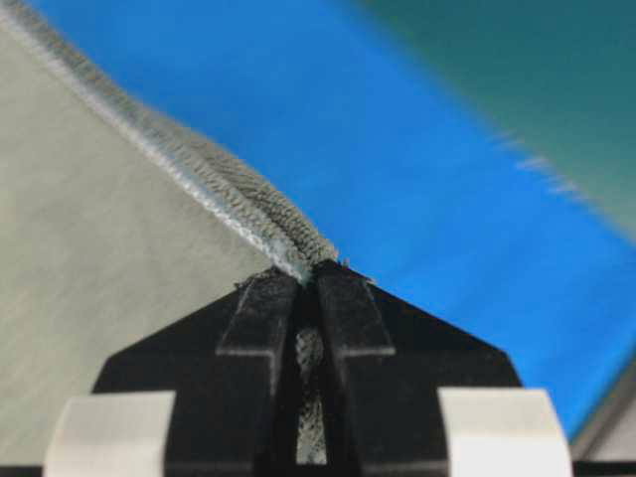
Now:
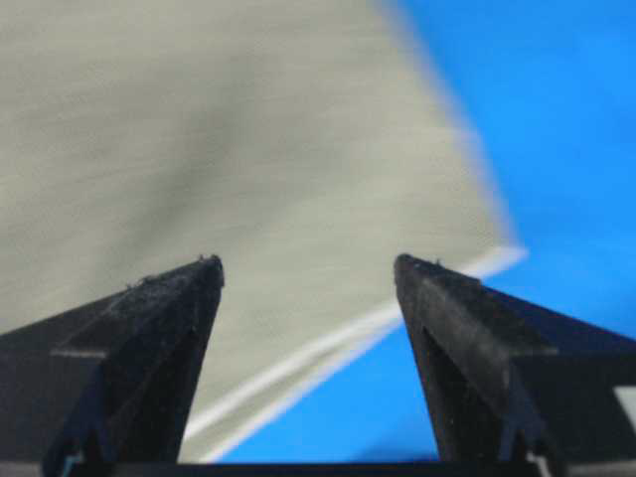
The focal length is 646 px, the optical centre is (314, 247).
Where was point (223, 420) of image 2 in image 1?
out of view
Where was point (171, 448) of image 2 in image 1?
on the gripper
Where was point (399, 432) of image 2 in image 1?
out of view
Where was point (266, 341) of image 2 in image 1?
out of view
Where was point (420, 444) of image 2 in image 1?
out of view
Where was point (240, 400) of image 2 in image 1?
out of view
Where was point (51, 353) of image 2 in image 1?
on the gripper
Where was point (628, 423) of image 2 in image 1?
on the gripper
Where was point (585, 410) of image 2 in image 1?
on the gripper
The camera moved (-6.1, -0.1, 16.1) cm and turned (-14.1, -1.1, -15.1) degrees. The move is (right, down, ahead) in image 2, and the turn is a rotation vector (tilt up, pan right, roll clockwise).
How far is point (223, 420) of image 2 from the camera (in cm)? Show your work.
Match in image 1: out of view, so can't triangulate
Depth ≈ 29.3 cm
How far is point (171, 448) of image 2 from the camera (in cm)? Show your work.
Match in image 1: it moves with the camera, so can't triangulate
Depth ≈ 12.8 cm
